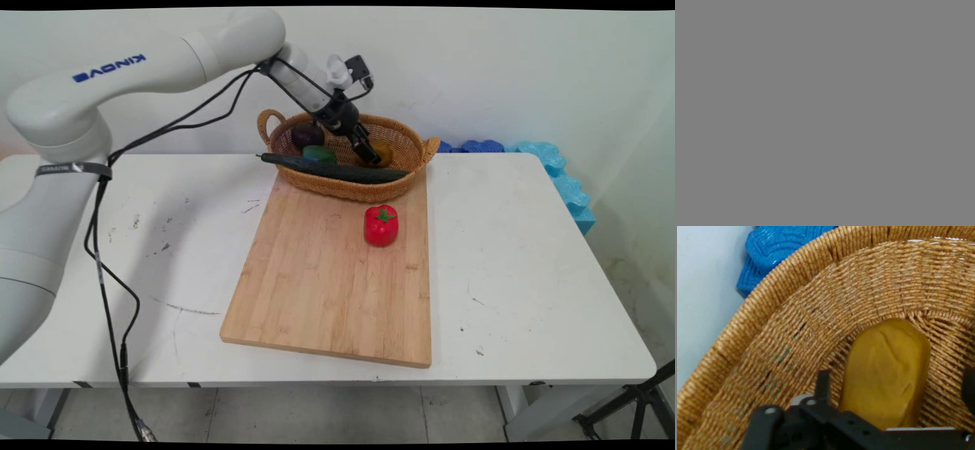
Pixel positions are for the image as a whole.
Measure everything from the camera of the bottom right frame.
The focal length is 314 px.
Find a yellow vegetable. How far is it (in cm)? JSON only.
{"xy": [887, 372], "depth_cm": 18.6}
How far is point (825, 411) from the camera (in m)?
0.131
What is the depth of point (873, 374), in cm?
18.7
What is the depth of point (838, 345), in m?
0.250
